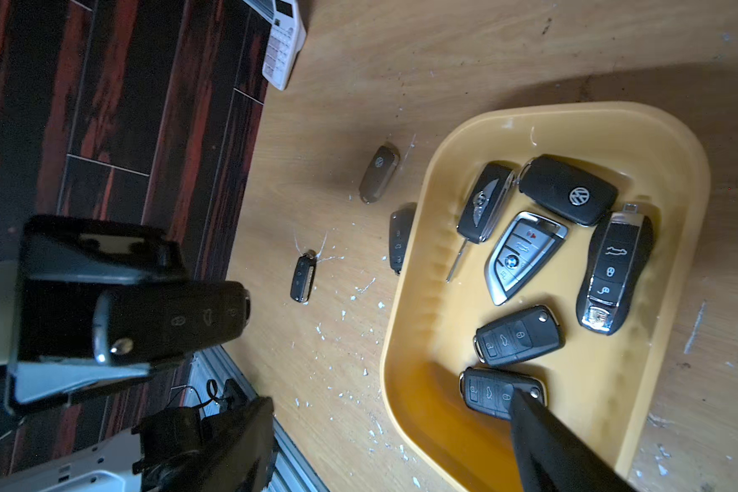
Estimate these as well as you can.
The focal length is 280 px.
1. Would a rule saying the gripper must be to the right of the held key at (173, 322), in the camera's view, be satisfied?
Yes
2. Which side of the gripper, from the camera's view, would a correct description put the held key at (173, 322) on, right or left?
Left
